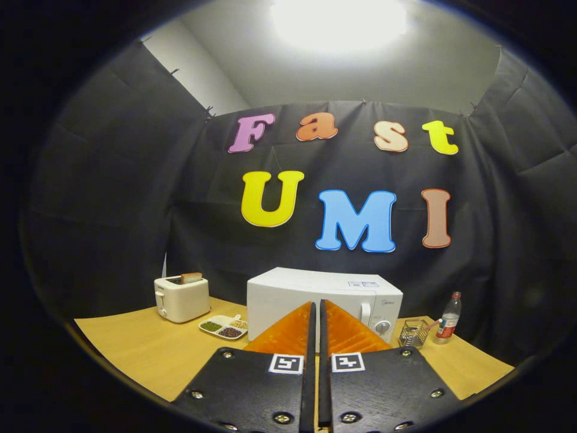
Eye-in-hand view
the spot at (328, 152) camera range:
907 millimetres
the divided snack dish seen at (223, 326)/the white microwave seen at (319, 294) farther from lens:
the divided snack dish
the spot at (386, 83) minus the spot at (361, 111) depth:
437 millimetres
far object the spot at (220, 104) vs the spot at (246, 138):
the spot at (220, 104)
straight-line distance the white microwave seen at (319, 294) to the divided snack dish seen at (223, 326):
396 millimetres
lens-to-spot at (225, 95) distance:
1623 millimetres
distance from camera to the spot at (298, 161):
939 millimetres
